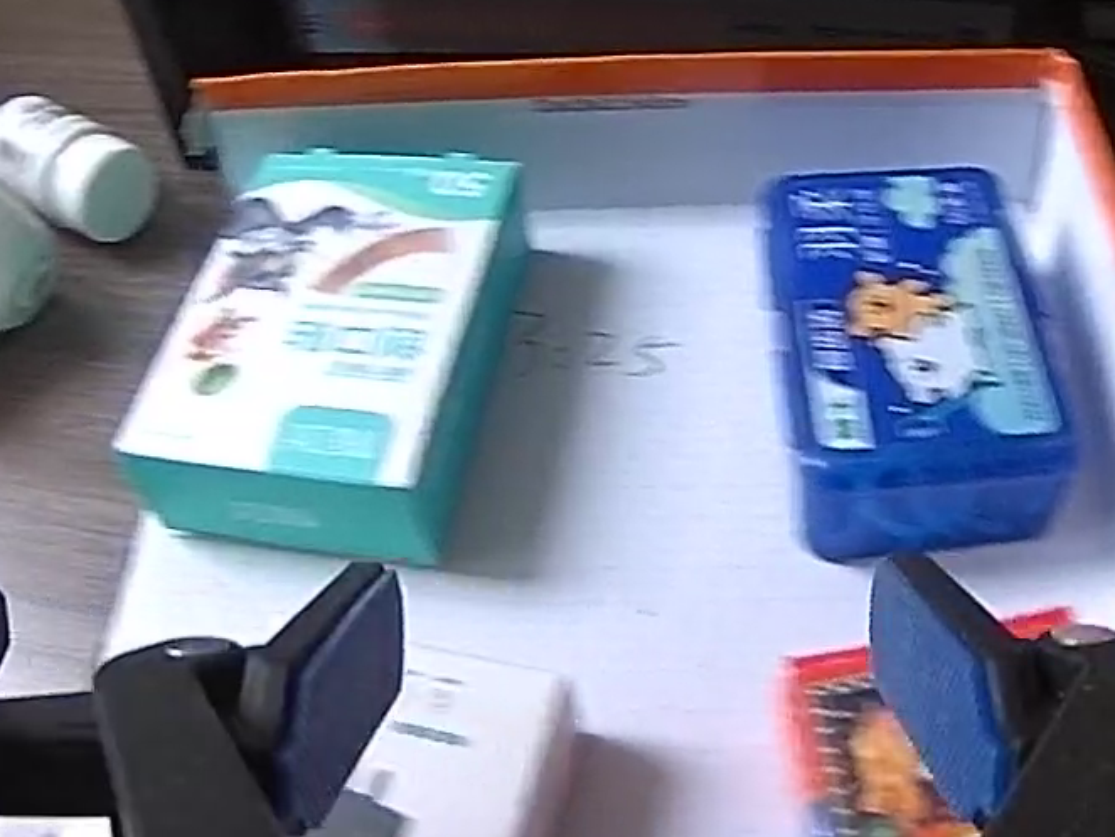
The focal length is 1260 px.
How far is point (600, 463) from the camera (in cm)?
28.3
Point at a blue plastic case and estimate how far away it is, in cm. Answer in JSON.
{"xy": [927, 413], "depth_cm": 24.6}
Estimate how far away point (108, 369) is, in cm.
31.8
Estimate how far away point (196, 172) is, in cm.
37.5
